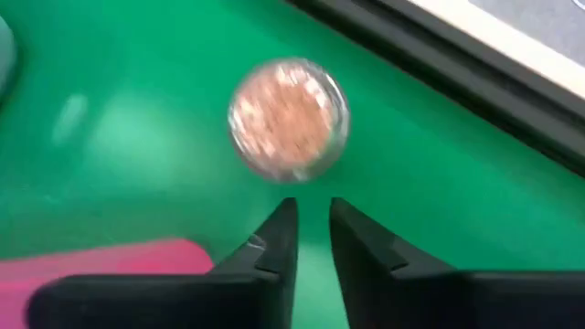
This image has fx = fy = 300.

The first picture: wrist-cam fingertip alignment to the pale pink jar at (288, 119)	Left 0.011 metres, then up 0.039 metres
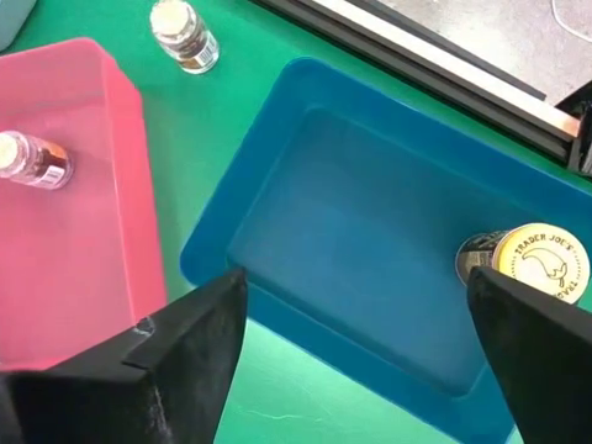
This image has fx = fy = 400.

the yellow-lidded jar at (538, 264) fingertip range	0.157 metres
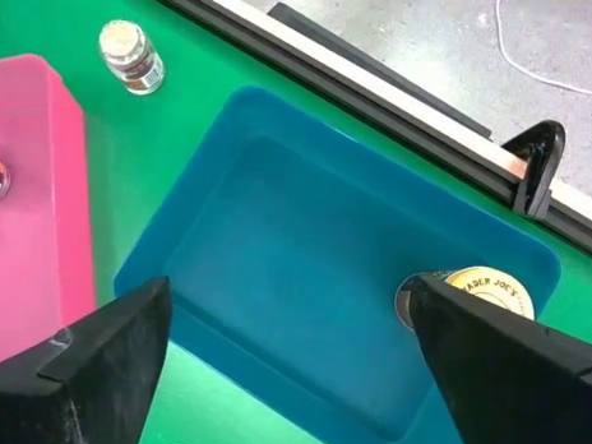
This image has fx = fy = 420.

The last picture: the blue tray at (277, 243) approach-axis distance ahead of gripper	0.228 metres
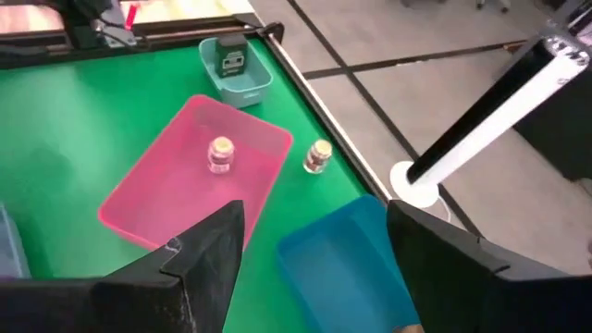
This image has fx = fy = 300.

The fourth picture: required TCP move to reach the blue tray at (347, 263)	Right 0.073 metres, then down 0.261 metres, then forward 0.298 metres
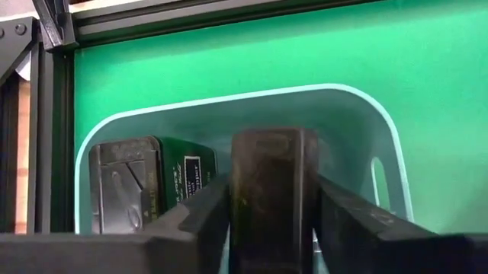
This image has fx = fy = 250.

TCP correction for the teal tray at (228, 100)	Left 0.019 metres, then up 0.033 metres
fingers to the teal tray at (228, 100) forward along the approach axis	0.019 metres
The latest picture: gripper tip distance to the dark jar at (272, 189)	0.025 metres
